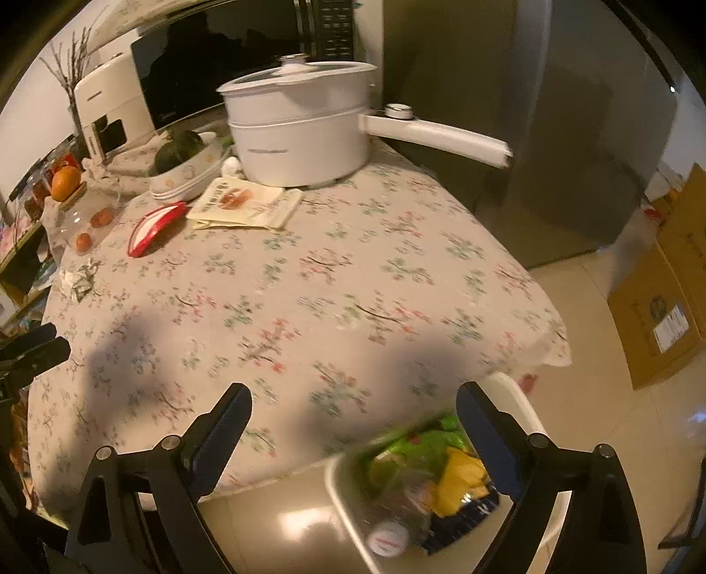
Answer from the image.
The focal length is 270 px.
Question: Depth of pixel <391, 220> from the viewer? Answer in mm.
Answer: About 328 mm.

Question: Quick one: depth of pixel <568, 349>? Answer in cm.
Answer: About 25.9 cm.

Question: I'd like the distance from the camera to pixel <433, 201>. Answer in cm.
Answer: About 35.2 cm.

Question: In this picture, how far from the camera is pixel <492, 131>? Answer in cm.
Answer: About 35.3 cm.

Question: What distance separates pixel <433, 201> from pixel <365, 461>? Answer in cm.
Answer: About 40.6 cm.

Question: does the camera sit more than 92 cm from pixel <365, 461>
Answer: No.

